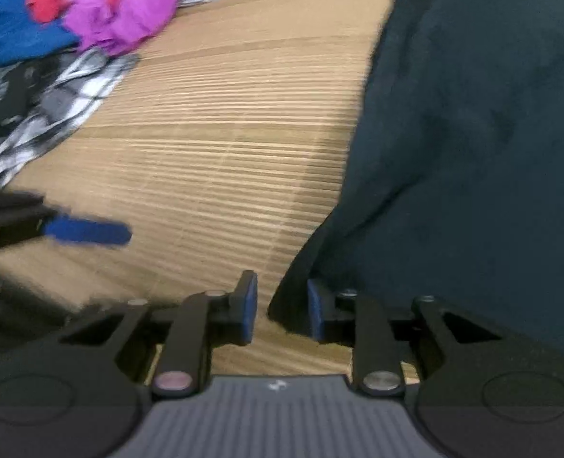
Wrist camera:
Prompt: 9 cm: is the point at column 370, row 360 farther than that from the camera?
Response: Nope.

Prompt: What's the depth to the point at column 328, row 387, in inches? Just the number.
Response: 2.4

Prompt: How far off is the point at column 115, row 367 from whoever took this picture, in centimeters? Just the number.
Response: 6.3

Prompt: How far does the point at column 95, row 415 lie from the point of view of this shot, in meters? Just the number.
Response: 0.049

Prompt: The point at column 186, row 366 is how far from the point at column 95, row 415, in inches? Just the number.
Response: 0.9

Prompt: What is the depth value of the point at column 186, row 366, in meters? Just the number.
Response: 0.067

